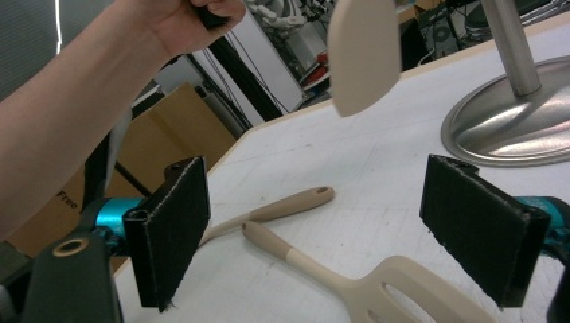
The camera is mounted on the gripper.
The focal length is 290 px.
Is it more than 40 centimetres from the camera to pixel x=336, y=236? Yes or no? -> No.
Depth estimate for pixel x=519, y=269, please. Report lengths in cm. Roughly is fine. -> 6 centimetres.
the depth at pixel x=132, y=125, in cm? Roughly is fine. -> 193 centimetres.
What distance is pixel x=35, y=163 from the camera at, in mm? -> 225 millimetres.
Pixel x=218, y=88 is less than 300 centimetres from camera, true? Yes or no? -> Yes.
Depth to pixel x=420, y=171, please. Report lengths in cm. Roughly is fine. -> 28 centimetres.
